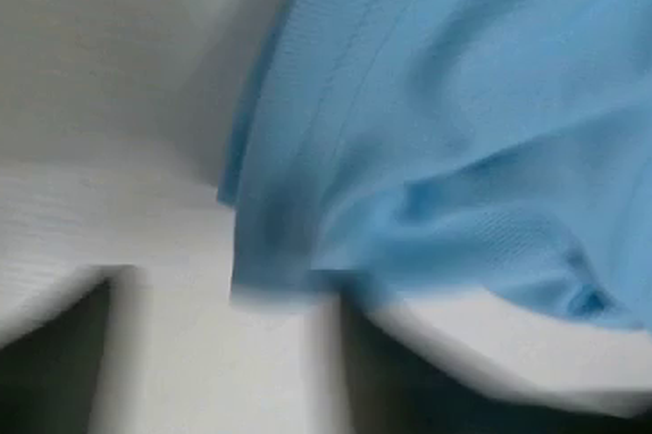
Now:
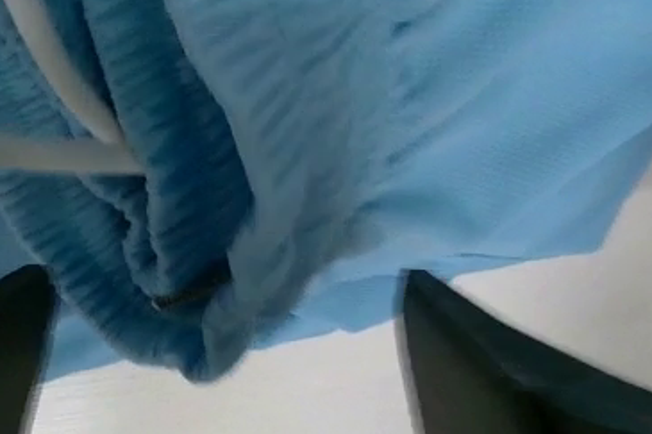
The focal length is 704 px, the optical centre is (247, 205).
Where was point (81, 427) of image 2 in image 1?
[205, 354]
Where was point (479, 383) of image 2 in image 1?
on the gripper
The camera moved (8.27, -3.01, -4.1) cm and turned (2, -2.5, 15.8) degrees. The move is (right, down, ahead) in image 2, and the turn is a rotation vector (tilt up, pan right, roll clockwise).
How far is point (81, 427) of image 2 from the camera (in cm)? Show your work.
Match in image 1: (205, 354)
Lens distortion: small
Corrected for the turn = (205, 354) rotated by (-2, 2.5, -15.8) degrees = (281, 381)
Shift in x = 281 − 81 = 200 px
Pixels from centre = 281 − 247 = 34 px
Depth = (focal length × move right − pixels from centre × move ahead) / shift = (704 × 8.27 − 34 × (-4.1)) / 200 = (5822.08 − (-139.4)) / 200 = 5961.48 / 200 = 29.8 cm
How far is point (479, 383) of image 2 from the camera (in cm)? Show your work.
Match in image 1: it moves with the camera, so can't triangulate
Depth by eye ≈ 9.6 cm
